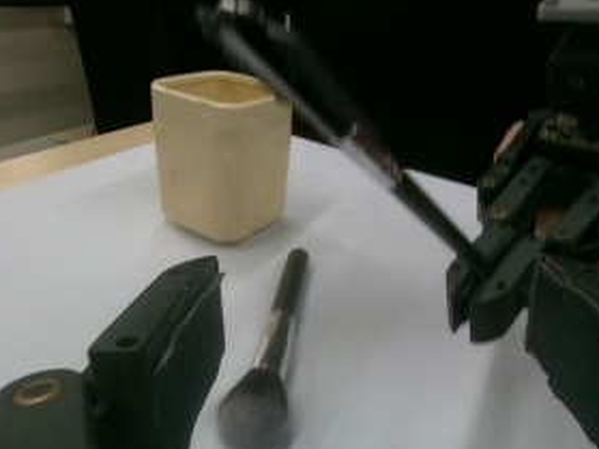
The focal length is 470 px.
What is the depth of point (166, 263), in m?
0.331
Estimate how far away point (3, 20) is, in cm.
133.7
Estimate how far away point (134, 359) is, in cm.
6.4
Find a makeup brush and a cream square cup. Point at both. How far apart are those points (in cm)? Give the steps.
Makeup brush: pixel (252, 411), depth ≈ 20.7 cm
Cream square cup: pixel (222, 114), depth ≈ 29.9 cm
Difference across the image ≈ 16.4 cm
Depth difference = 29.9 − 20.7 = 9.2 cm
Straight-line distance = √(difference across the image² + depth difference²) = √(16.4² + 9.2²) = 18.8 cm
